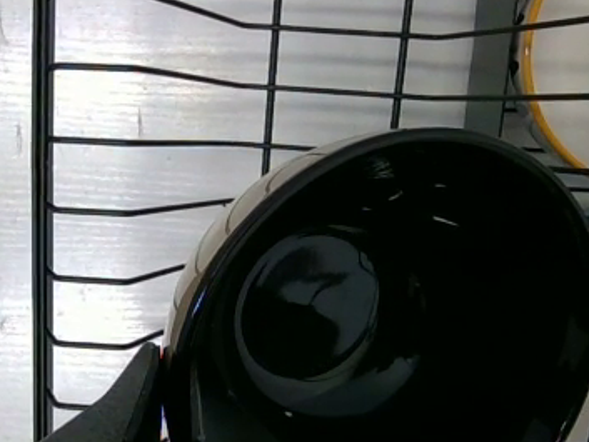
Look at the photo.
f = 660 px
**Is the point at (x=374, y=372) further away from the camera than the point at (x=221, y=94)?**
no

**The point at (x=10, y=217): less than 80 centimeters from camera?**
yes

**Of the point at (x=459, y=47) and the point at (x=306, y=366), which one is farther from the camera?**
the point at (x=459, y=47)

